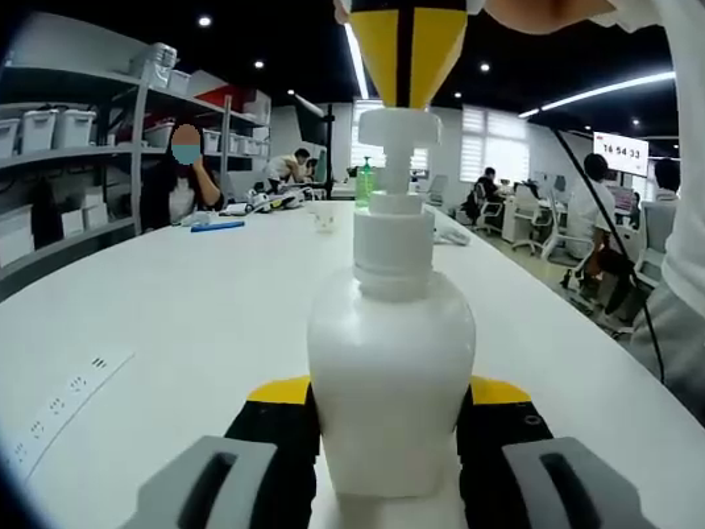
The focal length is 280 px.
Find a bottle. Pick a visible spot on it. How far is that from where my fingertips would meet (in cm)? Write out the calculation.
Where the fingertips would meet: at (384, 367), depth ≈ 12.4 cm
Bottle: at (390, 327), depth ≈ 8.5 cm
Ahead = object depth - fingertip depth = 8.5 - 12.4 = -3.9 cm
Right of the fingertips ≈ 0.3 cm
Down from the fingertips ≈ -2.9 cm
Distance = √(ahead² + right² + down²) = √((-3.9)² + 0.3² + (-2.9)²) = 4.9 cm
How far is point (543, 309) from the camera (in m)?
0.377
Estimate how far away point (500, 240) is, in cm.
435.9
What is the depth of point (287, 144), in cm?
543.8
